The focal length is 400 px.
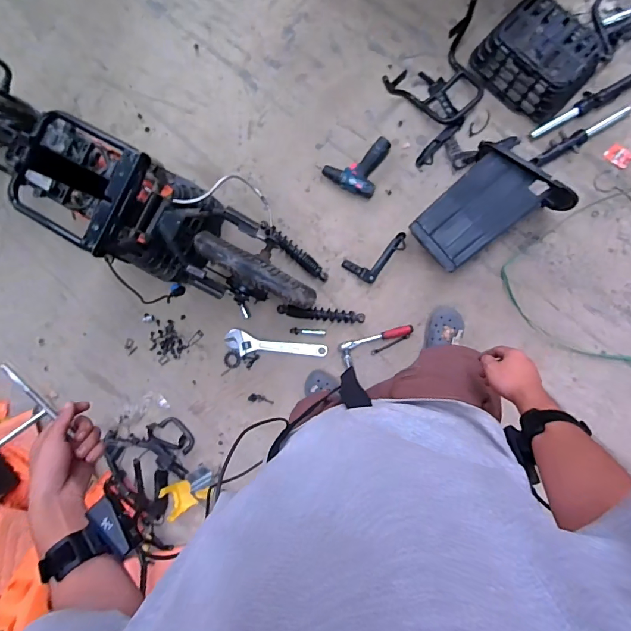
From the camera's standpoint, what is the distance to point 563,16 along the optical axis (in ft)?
3.655

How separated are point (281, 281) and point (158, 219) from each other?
1.261ft

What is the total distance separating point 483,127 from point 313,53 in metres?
0.598

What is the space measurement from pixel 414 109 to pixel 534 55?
347mm

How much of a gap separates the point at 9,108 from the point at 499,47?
145.5 cm

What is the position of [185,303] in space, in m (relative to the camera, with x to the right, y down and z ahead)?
(-0.439, -0.041, 1.367)

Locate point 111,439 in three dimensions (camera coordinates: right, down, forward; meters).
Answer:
(-0.699, 0.424, 1.382)

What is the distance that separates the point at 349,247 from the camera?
1.335 meters

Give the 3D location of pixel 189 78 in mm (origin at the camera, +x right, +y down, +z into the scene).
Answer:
(-426, -798, 1361)

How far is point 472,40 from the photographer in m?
1.234

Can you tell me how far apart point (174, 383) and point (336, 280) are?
0.652 m

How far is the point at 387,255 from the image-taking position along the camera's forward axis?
129.0cm

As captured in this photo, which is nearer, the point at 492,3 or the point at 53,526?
the point at 53,526

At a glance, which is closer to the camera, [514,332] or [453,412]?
[453,412]

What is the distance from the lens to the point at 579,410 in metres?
1.254

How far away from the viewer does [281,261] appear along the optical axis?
1.331 metres

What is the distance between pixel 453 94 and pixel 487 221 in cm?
45.1

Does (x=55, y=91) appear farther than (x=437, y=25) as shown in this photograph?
Yes

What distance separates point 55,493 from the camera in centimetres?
48.6

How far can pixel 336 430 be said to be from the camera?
42.2 centimetres

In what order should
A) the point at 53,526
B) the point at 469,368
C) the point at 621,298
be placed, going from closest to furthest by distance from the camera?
the point at 53,526
the point at 469,368
the point at 621,298

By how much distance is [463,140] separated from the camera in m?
1.256

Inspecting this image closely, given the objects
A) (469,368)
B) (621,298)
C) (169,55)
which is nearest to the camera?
(469,368)
